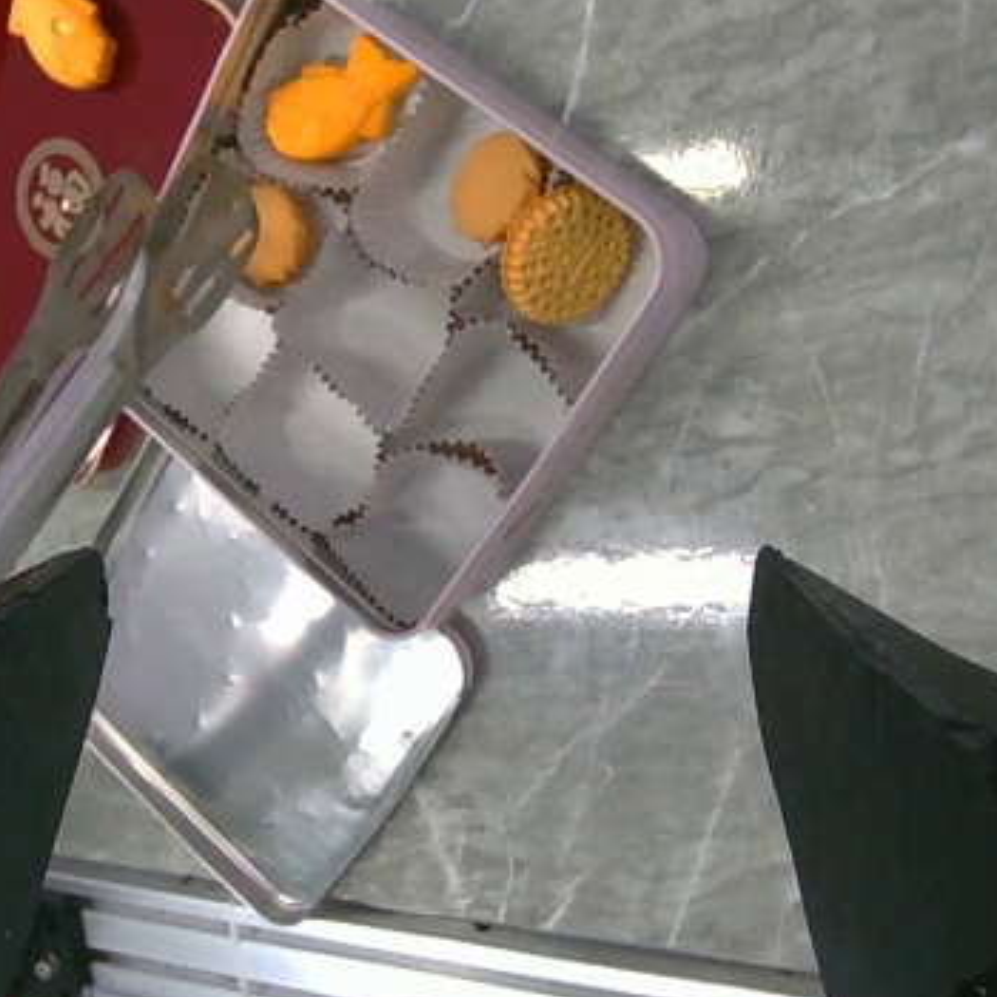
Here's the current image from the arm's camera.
The gripper won't move. Which way, right or left in this image, does the orange fish cookie near <334, 106> have to travel to get in line with it?
Options: right | left
Answer: right
Which direction, right or left, gets the round orange cookie near <568, 249> over to the orange fish cookie near <334, 106>?
Options: right | left
Answer: left
is the robot's hand on the left or right of the white pleated paper cup near <289, 434> in this shot?
Options: left | right
Answer: right
Looking at the picture, is the orange fish cookie near <334, 106> down or up from the white pleated paper cup near <289, 434>? Just say which.
Options: up | down
Answer: up
